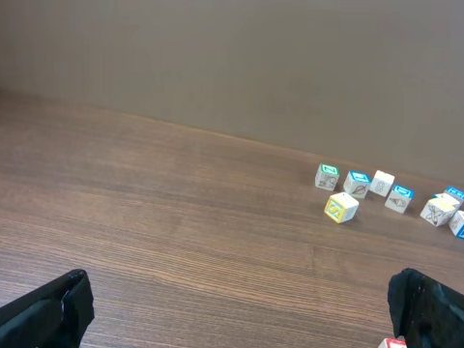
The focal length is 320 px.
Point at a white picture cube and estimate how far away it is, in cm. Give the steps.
Location: (328, 174)
Edges: (323, 189), (330, 165)
Apparent span = √((330 − 323)² + (189 − 165)²) = 25 px
Physical span ≈ 3.9 cm
Depth = focal length × physical span / apparent span = 320 × 3.9 / 25 = 49.9 cm
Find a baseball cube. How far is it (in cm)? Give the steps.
Location: (401, 196)
Edges: (394, 209), (405, 187)
Apparent span = √((405 − 394)² + (209 − 187)²) = 25 px
Physical span ≈ 3.8 cm
Depth = focal length × physical span / apparent span = 320 × 3.8 / 25 = 48.6 cm
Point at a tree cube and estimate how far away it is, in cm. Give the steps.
Location: (340, 208)
Edges: (329, 199), (353, 216)
Apparent span = √((353 − 329)² + (216 − 199)²) = 29 px
Physical span ≈ 4.1 cm
Depth = focal length × physical span / apparent span = 320 × 4.1 / 29 = 45.2 cm
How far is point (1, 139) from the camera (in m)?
0.449
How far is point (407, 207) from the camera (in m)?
0.514
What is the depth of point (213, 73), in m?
0.571
